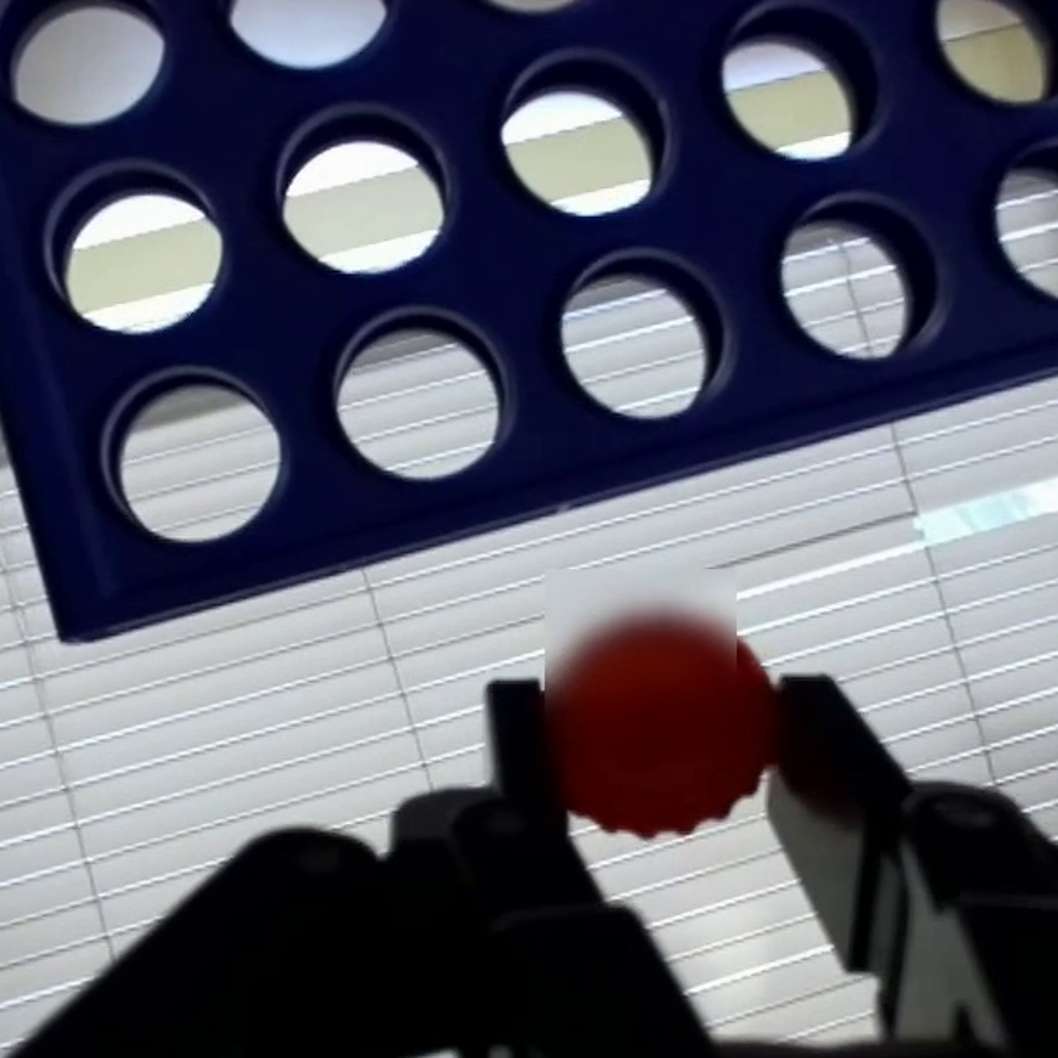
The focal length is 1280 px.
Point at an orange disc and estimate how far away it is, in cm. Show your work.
Pixel: (660, 725)
Opposite edges: (547, 721), (777, 721)
Size in the image = 777 - 547 = 230 px
Real size ≈ 2.9 cm
Distance from the camera = focal length · real size / size in the image = 1280 · 2.9 / 230 = 16.1 cm
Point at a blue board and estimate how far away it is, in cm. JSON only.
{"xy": [496, 273], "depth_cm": 19.0}
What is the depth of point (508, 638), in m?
0.734
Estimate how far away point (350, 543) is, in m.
0.186
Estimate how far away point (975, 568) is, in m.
0.761
